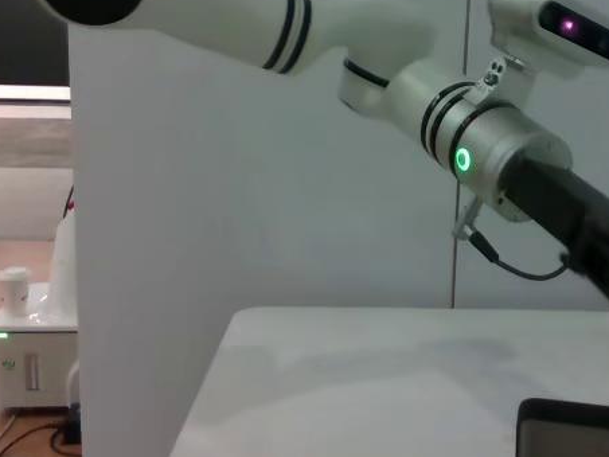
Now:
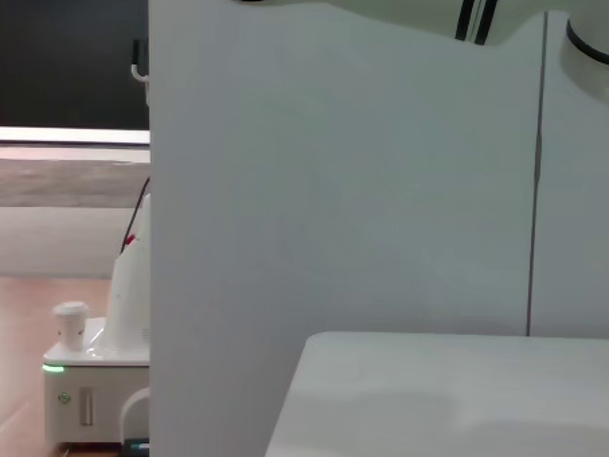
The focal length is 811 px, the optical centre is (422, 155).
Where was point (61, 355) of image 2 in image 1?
[4, 321]
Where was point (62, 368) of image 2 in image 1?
[6, 335]
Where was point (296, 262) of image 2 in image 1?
[223, 242]
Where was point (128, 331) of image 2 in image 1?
[71, 297]
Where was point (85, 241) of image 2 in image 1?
[31, 202]
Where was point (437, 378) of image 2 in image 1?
[359, 356]
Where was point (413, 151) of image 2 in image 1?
[339, 131]
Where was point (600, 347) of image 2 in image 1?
[521, 321]
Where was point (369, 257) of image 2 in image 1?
[296, 236]
